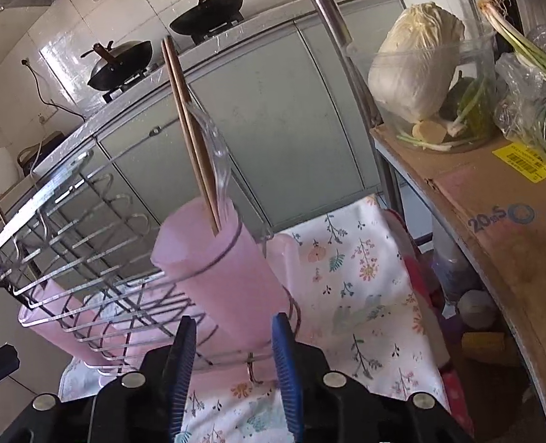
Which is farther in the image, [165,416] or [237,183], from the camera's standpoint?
[237,183]

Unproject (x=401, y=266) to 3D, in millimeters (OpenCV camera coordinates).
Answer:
(127, 42, 279)

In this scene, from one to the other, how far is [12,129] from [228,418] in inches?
81.38

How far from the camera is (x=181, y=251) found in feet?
0.552

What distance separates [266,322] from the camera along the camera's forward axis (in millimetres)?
210

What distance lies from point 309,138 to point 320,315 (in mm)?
814

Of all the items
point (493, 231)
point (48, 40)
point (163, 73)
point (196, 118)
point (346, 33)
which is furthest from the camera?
point (48, 40)

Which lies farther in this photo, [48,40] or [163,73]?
[48,40]

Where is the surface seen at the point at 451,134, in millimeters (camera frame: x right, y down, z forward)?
(243, -119, 347)

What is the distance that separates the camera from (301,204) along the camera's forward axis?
1166 mm

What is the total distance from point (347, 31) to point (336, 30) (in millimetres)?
20

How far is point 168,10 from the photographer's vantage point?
1141 mm

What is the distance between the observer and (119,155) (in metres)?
0.972

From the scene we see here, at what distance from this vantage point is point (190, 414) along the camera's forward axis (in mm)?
253

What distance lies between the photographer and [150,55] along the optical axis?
107.2 cm

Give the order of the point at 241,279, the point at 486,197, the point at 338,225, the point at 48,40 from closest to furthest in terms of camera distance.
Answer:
the point at 241,279 → the point at 486,197 → the point at 338,225 → the point at 48,40

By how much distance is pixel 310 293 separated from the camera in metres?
0.314

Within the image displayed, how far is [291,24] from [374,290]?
836mm

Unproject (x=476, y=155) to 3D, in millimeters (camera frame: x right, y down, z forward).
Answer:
(270, -91, 327)

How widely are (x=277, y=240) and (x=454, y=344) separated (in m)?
0.468

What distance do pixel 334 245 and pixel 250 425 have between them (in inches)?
8.46

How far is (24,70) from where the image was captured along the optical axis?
1.142 m

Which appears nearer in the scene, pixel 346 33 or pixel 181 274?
pixel 181 274
